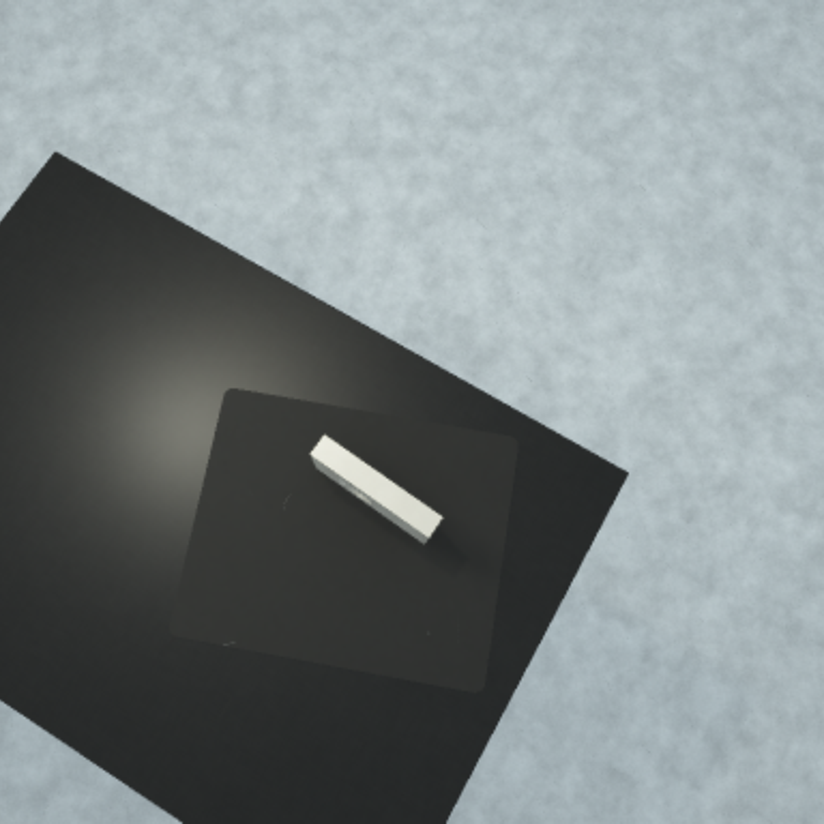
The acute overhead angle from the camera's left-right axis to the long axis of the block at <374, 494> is 35 deg.
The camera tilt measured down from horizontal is 76 deg.
